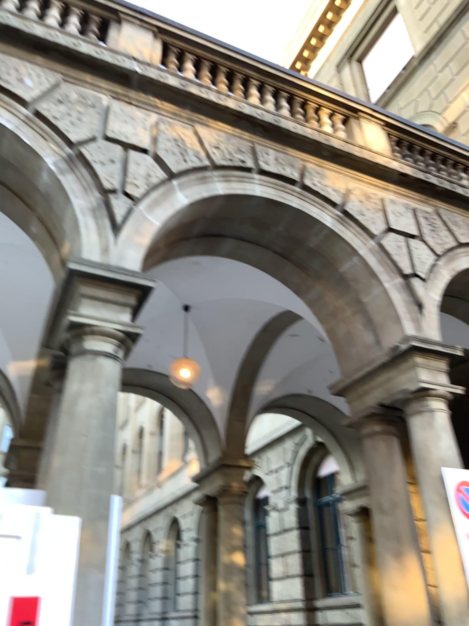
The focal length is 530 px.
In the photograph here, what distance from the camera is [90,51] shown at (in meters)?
4.50

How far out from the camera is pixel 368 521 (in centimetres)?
496

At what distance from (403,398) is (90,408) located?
2.86 meters

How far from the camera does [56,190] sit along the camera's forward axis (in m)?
4.12

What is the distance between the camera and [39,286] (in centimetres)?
443

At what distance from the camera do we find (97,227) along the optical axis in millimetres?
3961

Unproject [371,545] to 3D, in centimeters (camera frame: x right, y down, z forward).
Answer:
(128, 221, 488)

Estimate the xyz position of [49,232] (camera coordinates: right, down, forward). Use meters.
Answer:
(-1.61, -0.65, 4.57)

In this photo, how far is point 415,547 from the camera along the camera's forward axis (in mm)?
4281

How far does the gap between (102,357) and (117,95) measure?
2.57 metres

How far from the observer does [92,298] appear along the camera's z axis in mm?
3605

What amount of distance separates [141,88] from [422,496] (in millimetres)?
4320

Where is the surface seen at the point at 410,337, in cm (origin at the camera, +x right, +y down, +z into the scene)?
(165, 29, 491)

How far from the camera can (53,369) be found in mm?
3938

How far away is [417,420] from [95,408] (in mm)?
2785

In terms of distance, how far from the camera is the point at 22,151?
4.17 metres
